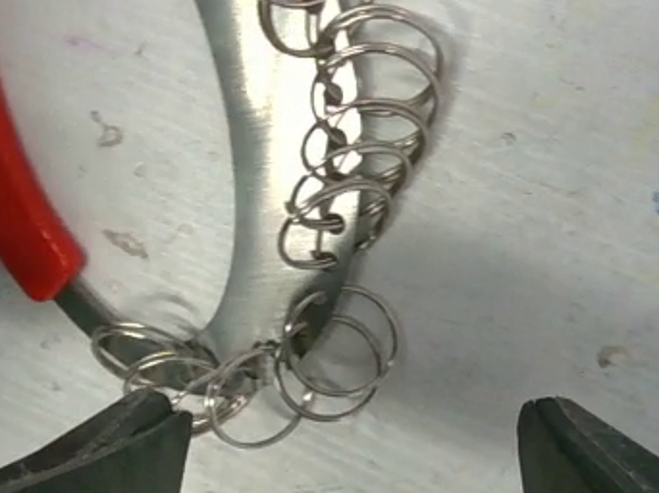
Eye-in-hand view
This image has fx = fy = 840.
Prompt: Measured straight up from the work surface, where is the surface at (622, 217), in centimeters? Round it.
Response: It's 0 centimeters up.

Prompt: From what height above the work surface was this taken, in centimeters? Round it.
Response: It's 15 centimeters up.

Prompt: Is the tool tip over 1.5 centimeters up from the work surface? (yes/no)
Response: yes

